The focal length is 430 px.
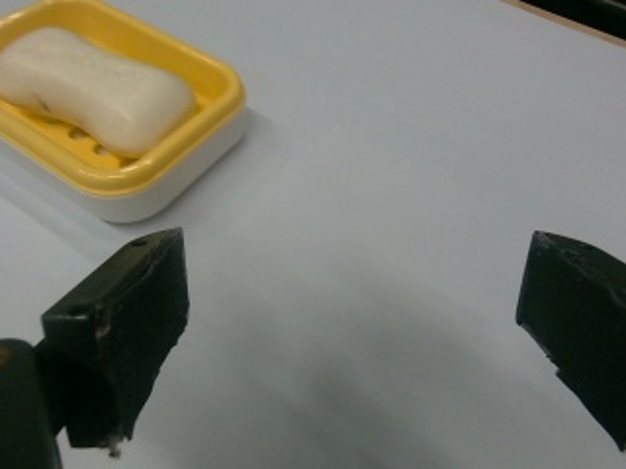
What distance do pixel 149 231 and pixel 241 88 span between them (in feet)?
0.263

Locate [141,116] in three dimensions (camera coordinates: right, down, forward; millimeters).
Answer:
(-73, -51, 181)

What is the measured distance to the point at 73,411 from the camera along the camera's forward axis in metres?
0.065

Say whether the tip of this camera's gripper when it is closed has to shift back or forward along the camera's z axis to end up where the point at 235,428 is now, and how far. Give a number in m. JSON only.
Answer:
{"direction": "forward", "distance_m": 0.040}

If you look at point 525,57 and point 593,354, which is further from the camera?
point 525,57

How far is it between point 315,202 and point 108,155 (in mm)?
99

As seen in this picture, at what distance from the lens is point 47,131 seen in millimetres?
198

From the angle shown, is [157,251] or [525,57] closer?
[157,251]

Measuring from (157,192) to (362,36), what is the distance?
202 millimetres

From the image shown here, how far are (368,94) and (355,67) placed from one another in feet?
0.093

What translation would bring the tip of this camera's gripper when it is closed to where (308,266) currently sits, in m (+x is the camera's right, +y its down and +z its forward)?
(-0.010, 0.008, 0.081)

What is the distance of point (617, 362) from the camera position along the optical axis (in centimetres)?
6.8

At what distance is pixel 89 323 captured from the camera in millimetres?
61

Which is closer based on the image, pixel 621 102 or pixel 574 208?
pixel 574 208

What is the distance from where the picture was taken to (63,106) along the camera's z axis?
187 mm

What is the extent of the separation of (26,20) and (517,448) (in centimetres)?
30.1

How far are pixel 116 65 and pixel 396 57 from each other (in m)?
0.183

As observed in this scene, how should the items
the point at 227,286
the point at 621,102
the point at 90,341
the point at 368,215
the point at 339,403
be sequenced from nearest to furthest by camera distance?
the point at 90,341
the point at 339,403
the point at 227,286
the point at 368,215
the point at 621,102

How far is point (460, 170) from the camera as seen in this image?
0.238m

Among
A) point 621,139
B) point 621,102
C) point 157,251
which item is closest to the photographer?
point 157,251

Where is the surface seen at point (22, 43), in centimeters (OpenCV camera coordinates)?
(-13.3, -8.7, 19.2)

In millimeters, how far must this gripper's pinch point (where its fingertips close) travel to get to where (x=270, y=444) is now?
82

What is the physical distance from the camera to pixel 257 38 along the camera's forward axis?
28.8cm

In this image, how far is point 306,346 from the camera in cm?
17.3

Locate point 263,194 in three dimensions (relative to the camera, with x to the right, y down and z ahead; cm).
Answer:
(-2.5, -2.0, 21.3)

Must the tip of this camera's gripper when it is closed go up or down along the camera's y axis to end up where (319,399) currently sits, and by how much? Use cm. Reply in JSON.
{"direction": "down", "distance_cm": 5.6}

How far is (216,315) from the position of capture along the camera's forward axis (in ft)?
0.576
